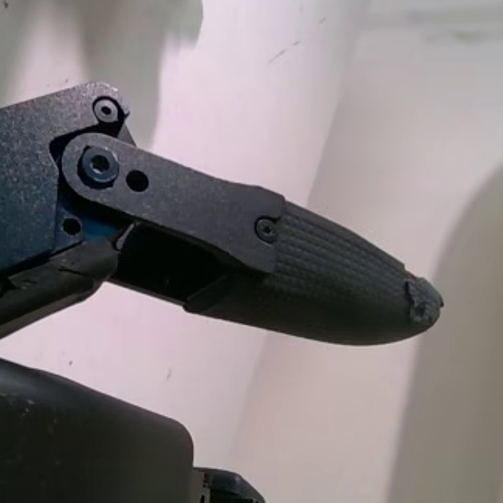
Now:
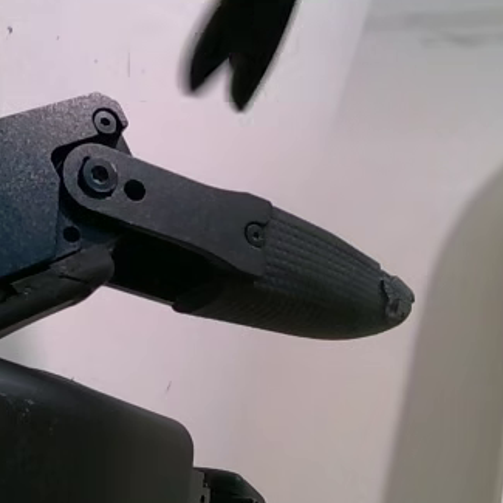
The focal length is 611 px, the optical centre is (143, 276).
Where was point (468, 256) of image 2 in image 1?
[471, 252]
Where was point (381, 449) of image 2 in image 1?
[384, 445]
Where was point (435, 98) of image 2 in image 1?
[438, 94]
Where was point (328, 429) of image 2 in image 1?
[331, 425]
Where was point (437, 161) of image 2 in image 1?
[440, 158]
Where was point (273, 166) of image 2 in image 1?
[274, 158]
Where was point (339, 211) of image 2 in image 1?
[342, 207]
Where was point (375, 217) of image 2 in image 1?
[378, 213]
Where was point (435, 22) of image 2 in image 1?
[438, 19]
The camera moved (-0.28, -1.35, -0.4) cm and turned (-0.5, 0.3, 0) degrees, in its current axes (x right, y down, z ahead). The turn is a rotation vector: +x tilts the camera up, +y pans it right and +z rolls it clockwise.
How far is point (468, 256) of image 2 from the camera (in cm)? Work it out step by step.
Match in image 1: (471, 252)
Lens distortion: small
Corrected for the turn = (471, 252) rotated by (0.5, -0.3, 0) degrees = (467, 247)
Disparity in y = 247 - 256 = -9 px, too small to triangulate
Estimated depth ≈ 89.3 cm
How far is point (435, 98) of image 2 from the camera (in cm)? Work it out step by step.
Match in image 1: (438, 94)
Lens distortion: small
Corrected for the turn = (438, 94) rotated by (0.5, -0.3, 0) degrees = (435, 89)
Disparity in y = 89 - 98 = -9 px, too small to triangulate
Estimated depth ≈ 104.8 cm
